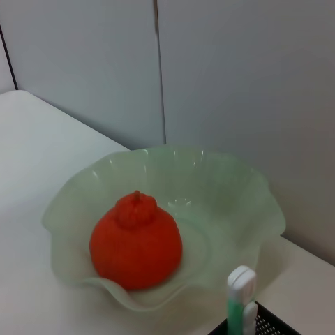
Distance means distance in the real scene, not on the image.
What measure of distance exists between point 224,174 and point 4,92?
521 mm

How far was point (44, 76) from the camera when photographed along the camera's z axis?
0.70 m

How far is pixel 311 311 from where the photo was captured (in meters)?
0.35

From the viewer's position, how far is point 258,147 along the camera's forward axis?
428 millimetres

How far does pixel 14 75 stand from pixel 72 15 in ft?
0.89

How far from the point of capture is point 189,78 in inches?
18.22

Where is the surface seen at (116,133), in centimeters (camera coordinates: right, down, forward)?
(-7.5, -5.0, 62.0)

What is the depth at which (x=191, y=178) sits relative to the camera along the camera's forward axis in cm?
47.0

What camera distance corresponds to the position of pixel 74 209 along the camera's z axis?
16.49 inches

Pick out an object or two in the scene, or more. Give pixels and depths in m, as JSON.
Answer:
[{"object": "pale green fruit plate", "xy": [230, 189], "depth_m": 0.438}, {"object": "orange", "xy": [136, 245], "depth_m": 0.351}]

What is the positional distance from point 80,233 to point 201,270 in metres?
0.12

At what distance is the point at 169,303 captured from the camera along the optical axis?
14.29 inches

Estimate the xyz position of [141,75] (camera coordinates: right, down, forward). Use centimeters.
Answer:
(-3.2, -11.3, 52.1)

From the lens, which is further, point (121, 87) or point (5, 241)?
point (121, 87)

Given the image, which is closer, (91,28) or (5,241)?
(5,241)

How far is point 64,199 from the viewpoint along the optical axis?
1.374ft

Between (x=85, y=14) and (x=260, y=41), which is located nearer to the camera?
(x=260, y=41)

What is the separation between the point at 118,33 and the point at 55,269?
0.29 meters
